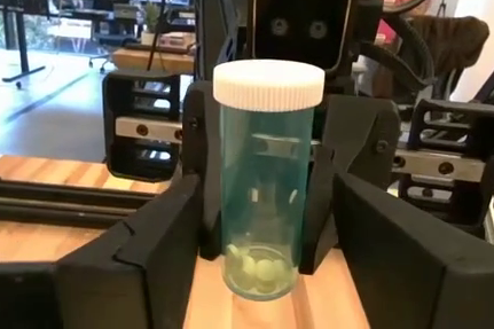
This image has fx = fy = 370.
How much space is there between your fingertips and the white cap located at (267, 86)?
1.6 inches
